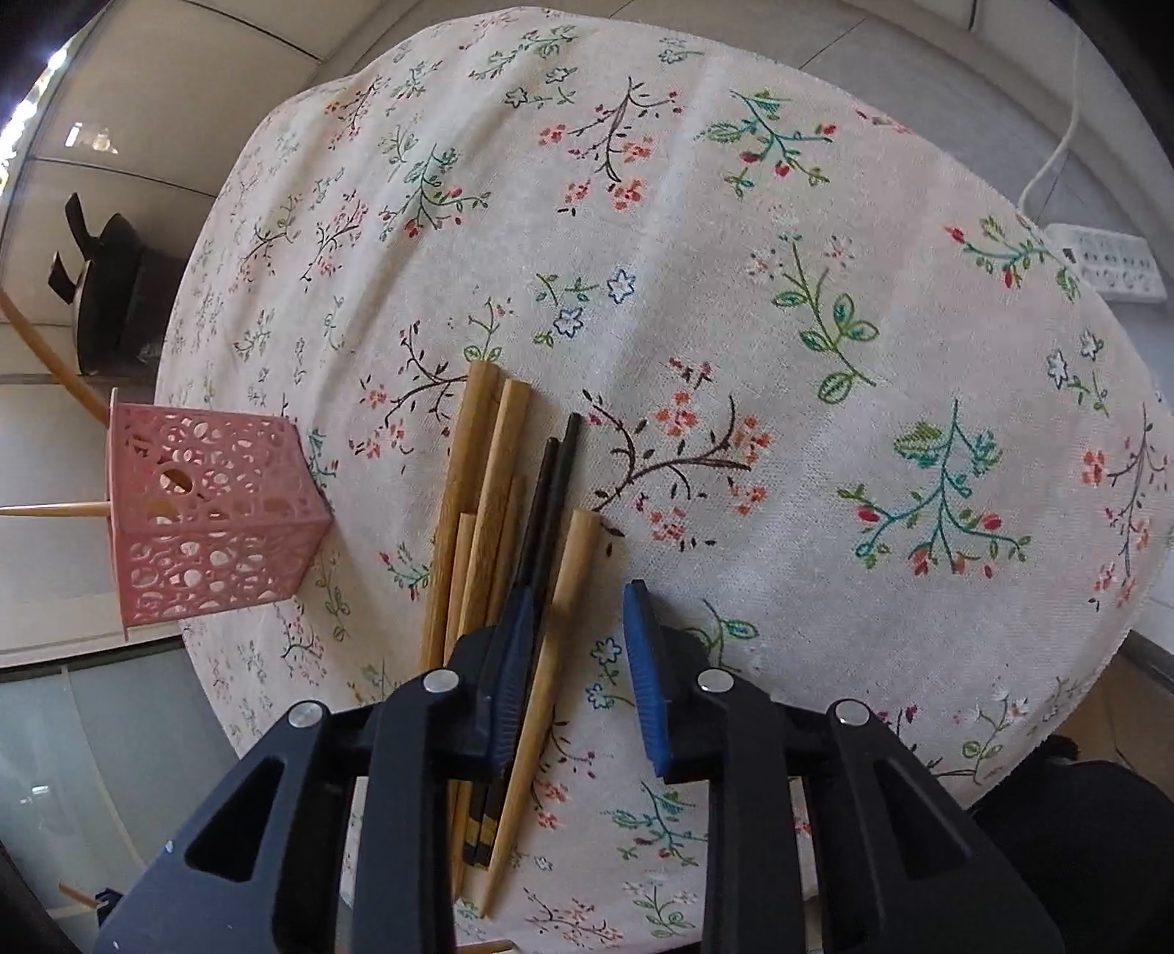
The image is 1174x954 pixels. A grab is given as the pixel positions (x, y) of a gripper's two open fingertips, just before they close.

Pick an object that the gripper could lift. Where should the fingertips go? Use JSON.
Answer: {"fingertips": [[422, 511], [534, 559]]}

